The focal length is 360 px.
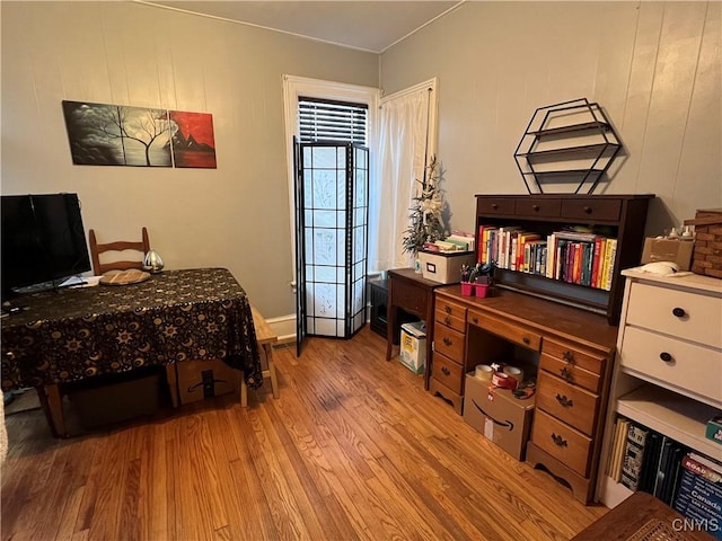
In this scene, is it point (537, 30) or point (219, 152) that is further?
point (219, 152)

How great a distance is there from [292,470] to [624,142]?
230 cm

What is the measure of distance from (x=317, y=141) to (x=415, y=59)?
41.0 inches

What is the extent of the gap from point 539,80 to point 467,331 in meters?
1.52

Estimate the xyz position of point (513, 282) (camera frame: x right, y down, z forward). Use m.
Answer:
(1.00, 0.08, 2.38)

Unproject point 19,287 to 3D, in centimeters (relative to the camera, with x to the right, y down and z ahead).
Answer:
(-191, 10, 204)

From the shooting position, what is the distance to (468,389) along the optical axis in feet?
7.04

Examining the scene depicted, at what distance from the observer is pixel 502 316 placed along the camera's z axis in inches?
75.1

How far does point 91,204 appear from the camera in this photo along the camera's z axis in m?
2.56

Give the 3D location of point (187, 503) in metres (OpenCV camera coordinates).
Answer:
(-0.77, 1.04, 1.63)

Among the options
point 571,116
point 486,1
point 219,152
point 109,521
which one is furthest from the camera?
point 219,152

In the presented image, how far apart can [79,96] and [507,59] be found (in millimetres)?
2779

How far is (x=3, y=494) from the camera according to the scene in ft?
5.49

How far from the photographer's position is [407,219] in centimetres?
321

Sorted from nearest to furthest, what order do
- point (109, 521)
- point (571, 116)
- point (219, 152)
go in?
1. point (109, 521)
2. point (571, 116)
3. point (219, 152)

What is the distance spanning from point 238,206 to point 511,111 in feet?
7.08

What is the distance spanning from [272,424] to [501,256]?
5.64 feet

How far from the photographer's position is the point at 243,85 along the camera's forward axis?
9.44ft

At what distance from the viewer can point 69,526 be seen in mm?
1518

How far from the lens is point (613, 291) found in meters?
1.68

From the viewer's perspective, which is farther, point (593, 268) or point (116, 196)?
point (116, 196)

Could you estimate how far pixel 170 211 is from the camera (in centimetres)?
281

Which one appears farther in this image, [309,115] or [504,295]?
[309,115]
